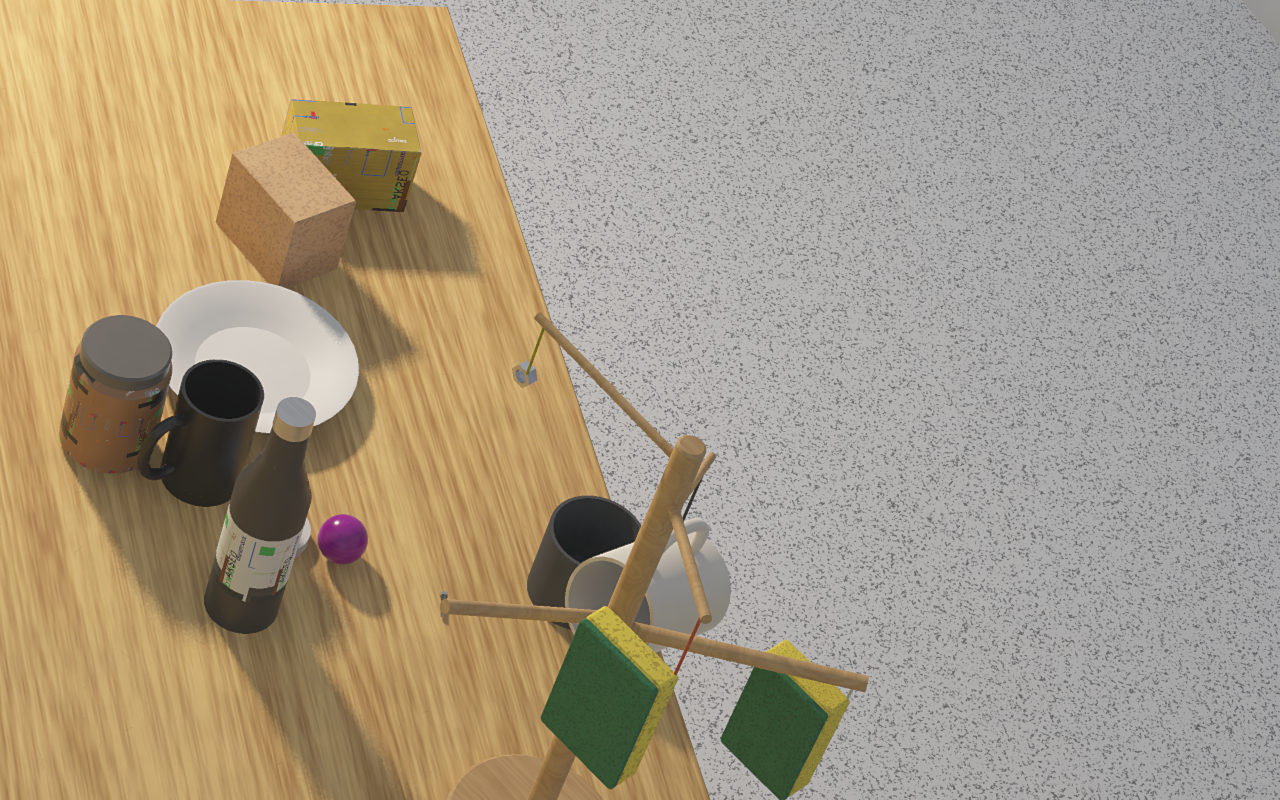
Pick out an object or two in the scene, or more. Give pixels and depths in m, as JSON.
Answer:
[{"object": "jar", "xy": [115, 392], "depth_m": 2.500}, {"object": "sponge", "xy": [783, 725], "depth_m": 2.290}]

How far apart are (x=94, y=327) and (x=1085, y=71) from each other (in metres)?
2.636

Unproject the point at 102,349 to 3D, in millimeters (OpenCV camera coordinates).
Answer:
(-426, -40, 2504)

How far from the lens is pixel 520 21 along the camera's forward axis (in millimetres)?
4574

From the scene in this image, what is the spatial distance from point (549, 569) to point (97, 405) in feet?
1.264

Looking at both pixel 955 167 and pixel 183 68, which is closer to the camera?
pixel 183 68

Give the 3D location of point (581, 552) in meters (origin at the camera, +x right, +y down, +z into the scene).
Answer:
(-0.049, 0.127, 2.642)

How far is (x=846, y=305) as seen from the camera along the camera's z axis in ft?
14.272

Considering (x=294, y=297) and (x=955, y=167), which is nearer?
(x=294, y=297)

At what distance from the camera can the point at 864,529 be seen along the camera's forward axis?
160.18 inches

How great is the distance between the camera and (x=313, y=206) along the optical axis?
8.932 feet

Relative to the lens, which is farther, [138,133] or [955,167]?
[955,167]

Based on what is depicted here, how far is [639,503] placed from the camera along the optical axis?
3.992 meters

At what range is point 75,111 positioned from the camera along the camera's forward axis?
2849mm

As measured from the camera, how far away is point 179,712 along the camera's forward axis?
2.430 m

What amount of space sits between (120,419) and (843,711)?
645mm

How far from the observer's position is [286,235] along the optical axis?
2719 mm

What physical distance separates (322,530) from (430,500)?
12.5 centimetres
